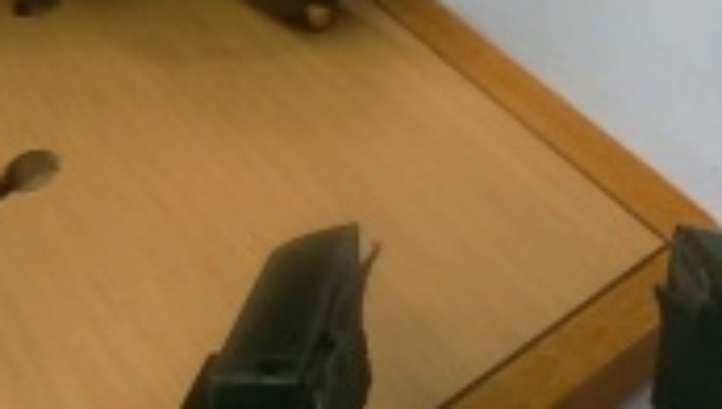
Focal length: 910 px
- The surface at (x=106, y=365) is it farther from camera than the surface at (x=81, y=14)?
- No.
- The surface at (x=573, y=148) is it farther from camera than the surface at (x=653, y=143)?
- No.
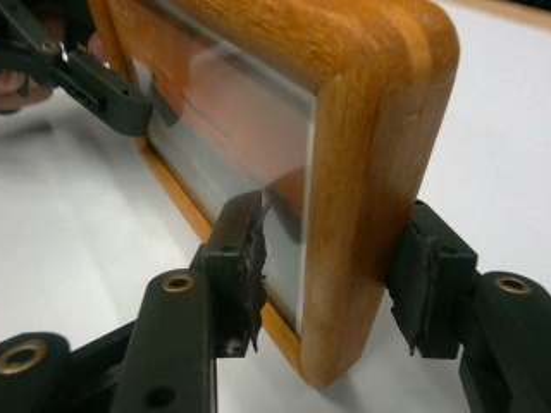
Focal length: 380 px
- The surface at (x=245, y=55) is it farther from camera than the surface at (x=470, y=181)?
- No.
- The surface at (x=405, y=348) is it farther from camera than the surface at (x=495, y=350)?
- Yes.
